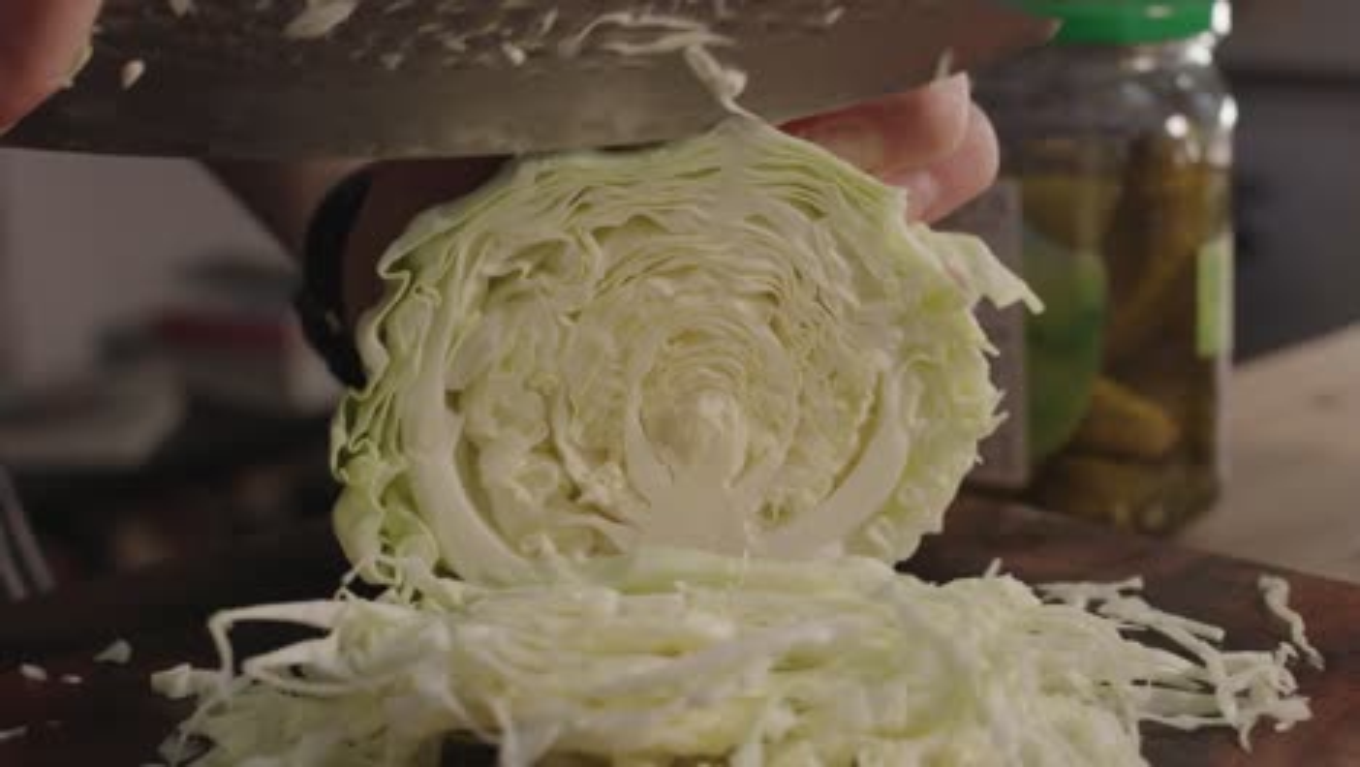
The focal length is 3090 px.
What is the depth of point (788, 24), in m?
0.671
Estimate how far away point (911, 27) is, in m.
0.686
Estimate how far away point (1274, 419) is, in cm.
94.1
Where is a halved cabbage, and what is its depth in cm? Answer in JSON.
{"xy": [666, 364], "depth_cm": 68.6}
